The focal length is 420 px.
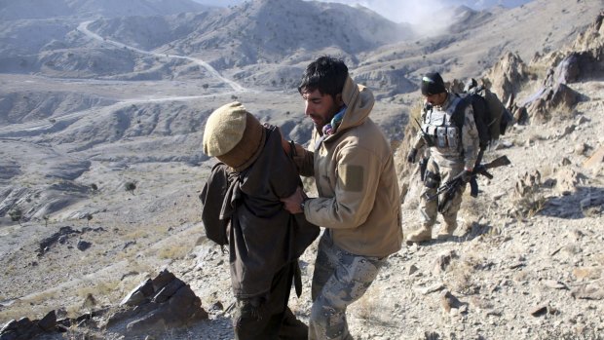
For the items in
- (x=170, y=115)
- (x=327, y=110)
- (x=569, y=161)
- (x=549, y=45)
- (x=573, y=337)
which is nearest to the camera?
(x=327, y=110)

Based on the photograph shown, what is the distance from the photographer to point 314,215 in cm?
221

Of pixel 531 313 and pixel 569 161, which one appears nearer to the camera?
pixel 531 313

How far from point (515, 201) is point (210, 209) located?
433 cm

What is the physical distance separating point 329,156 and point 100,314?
3209mm

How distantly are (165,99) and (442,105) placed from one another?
67.6 meters

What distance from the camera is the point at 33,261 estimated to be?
17.7 metres

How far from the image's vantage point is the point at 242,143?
6.90ft

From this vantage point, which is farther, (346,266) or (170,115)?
(170,115)

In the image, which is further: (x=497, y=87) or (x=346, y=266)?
(x=497, y=87)

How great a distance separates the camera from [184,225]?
19781 mm

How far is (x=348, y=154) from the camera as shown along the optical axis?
82.6 inches

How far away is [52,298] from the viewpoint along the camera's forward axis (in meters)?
10.6

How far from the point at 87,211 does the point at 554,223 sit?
2883 cm

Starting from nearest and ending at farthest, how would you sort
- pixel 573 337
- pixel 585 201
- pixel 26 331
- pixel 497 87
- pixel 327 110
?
pixel 327 110 → pixel 573 337 → pixel 26 331 → pixel 585 201 → pixel 497 87

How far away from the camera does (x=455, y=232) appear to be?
5426mm

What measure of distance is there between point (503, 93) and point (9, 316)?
44.4ft

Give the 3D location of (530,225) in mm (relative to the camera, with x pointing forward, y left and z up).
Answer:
(4762, -2586, -629)

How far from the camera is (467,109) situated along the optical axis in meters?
4.63

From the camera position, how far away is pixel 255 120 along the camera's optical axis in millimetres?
2209

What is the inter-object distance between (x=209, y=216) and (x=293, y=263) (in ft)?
2.03

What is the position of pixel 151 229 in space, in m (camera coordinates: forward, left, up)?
(20.92, 7.49, -2.96)

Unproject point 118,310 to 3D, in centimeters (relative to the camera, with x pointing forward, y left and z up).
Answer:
(411, 179, -137)
